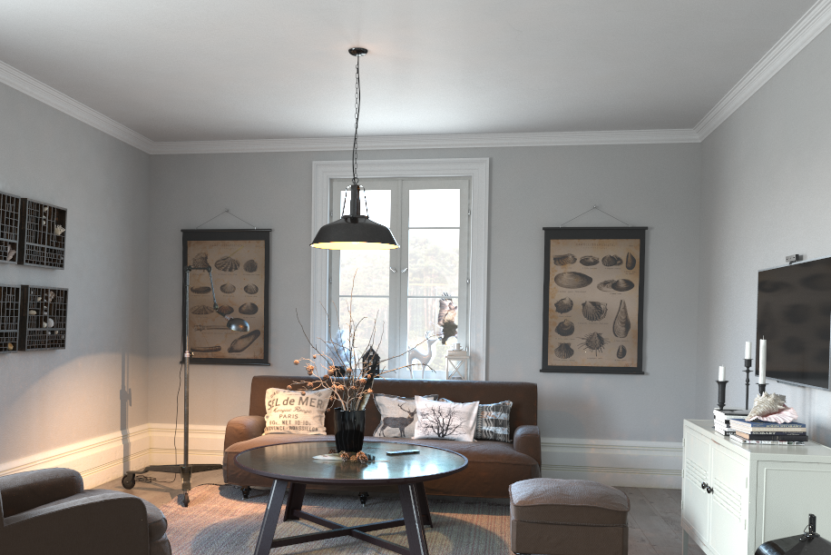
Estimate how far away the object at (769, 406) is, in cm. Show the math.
Edges: (748, 414), (797, 418)
True span ≈ 21.2 cm
Span in the image = √((797 - 748)² + (418 - 414)²) = 49 px
Focal length ≈ 800 px
Depth = focal length · true span / span in the image = 800 · 21.2 / 49 = 346.1 cm
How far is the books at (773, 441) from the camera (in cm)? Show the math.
Edges: (729, 437), (807, 440)
True span ≈ 33.7 cm
Span in the image = √((807 - 729)² + (440 - 437)²) = 78 px
Depth = focal length · true span / span in the image = 800 · 33.7 / 78 = 345.6 cm
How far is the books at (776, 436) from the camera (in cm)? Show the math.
Edges: (737, 435), (807, 436)
True span ≈ 30.2 cm
Span in the image = √((807 - 737)² + (436 - 435)²) = 70 px
Depth = focal length · true span / span in the image = 800 · 30.2 / 70 = 345.1 cm
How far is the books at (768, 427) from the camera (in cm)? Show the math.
Edges: (730, 426), (806, 429)
True span ≈ 32.5 cm
Span in the image = √((806 - 730)² + (429 - 426)²) = 76 px
Depth = focal length · true span / span in the image = 800 · 32.5 / 76 = 342.1 cm
